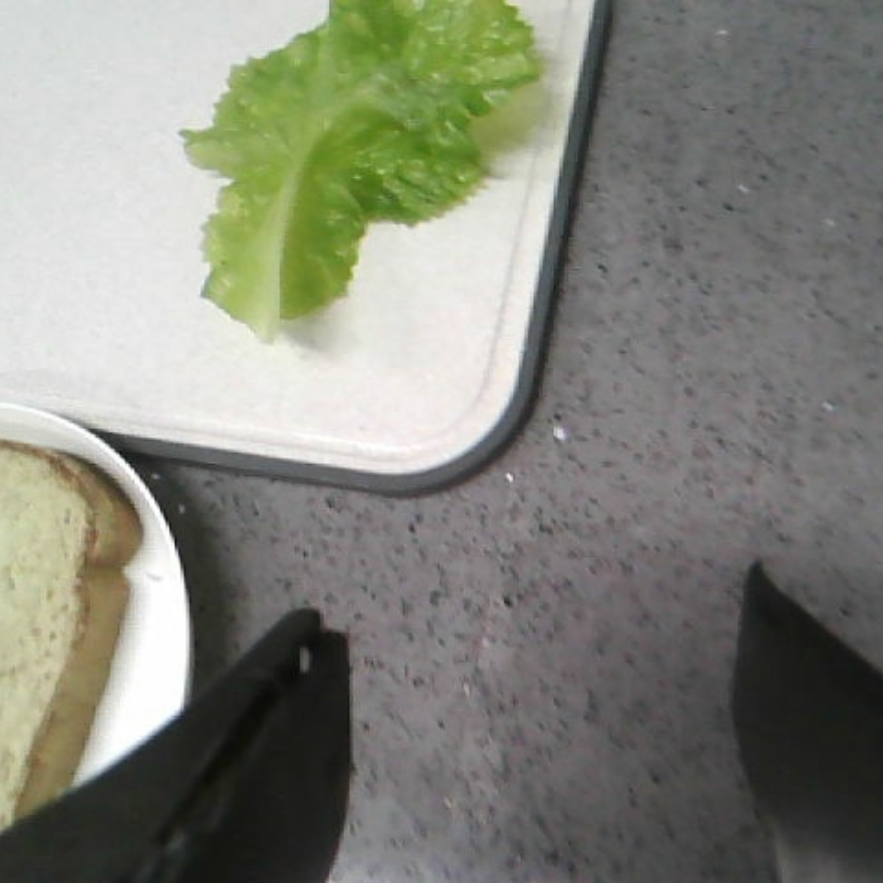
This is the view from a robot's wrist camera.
1. In a top-to-bottom list of what's in the photo, would the lettuce near column 337, row 133 be placed after the bread near column 35, row 532?
no
2. In a mirror-image copy of this picture, where would the bread near column 35, row 532 be relative to the lettuce near column 337, row 133: left or right?
right
3. Would it be a mistake to describe the lettuce near column 337, row 133 as being to the left of the bread near column 35, row 532 in this photo?
yes
